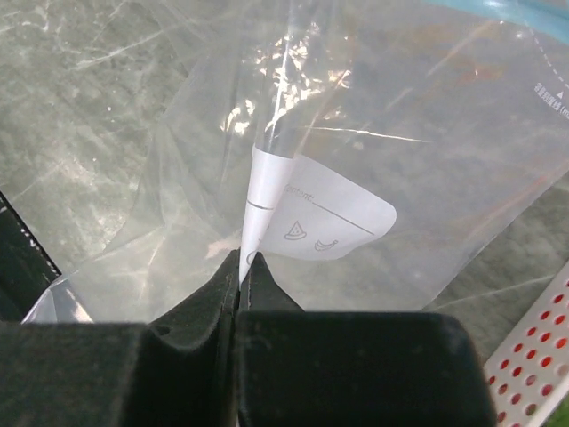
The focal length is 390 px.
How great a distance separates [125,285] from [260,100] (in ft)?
0.61

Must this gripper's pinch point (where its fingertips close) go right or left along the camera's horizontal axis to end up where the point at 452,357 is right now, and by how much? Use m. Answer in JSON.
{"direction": "right", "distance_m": 0.029}

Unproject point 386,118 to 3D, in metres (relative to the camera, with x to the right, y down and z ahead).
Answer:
(0.076, -0.071, 0.294)

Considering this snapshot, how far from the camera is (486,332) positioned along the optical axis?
0.995ft

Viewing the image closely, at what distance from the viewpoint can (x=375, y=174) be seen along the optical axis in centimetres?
29.4

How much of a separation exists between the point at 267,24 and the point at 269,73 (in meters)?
0.04

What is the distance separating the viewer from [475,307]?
304 millimetres

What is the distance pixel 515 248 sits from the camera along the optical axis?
30.5 centimetres

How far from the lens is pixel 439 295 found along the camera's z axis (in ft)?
1.00

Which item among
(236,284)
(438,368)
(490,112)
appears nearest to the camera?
(438,368)

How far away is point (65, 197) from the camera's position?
1.025 feet

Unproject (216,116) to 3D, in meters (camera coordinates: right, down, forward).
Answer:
(-0.056, -0.079, 0.312)

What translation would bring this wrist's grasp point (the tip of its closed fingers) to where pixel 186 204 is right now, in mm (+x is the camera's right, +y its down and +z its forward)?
(-66, -26, 162)

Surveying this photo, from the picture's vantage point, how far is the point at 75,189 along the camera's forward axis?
12.31 inches

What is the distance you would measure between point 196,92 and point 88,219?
138 millimetres

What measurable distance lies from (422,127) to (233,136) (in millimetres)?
145

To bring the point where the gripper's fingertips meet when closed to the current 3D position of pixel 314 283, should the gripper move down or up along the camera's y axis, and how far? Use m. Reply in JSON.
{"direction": "down", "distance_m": 0.037}

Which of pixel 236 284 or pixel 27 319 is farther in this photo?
pixel 27 319

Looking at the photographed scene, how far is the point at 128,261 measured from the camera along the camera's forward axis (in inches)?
12.21

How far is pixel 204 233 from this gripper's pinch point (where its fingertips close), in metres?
0.17

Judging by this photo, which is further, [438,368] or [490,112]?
[490,112]

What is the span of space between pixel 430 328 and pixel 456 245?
0.29 m

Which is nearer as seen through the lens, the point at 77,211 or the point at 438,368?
the point at 438,368

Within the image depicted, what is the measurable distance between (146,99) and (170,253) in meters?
0.13

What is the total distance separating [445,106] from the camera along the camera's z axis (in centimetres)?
29.3

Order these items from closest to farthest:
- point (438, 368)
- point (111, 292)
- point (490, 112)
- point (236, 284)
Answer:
point (438, 368) → point (236, 284) → point (490, 112) → point (111, 292)

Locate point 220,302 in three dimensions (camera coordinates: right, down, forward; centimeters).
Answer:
(-1.6, 2.1, 9.1)
